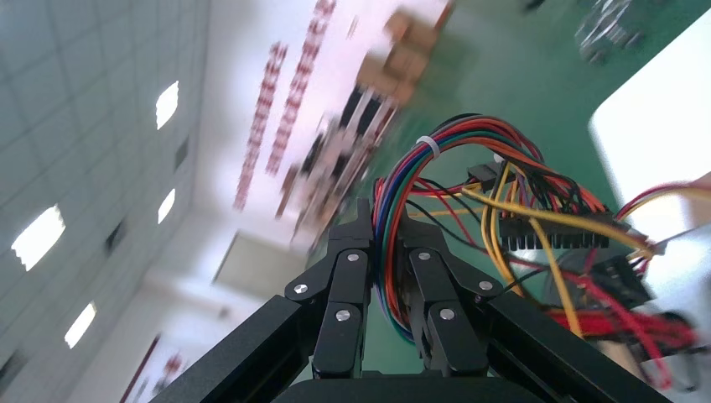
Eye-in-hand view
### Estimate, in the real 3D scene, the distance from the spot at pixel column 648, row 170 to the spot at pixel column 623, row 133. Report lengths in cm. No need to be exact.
~13 centimetres

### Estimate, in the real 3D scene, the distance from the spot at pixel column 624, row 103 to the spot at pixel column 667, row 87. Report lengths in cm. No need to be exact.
~9 centimetres

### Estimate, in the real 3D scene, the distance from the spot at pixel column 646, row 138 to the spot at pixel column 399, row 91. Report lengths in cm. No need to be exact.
~460 centimetres

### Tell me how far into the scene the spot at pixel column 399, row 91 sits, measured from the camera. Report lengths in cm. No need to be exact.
~510 centimetres

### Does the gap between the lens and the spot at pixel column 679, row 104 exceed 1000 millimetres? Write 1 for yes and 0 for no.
0

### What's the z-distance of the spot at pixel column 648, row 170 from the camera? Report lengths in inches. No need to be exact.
~28 inches

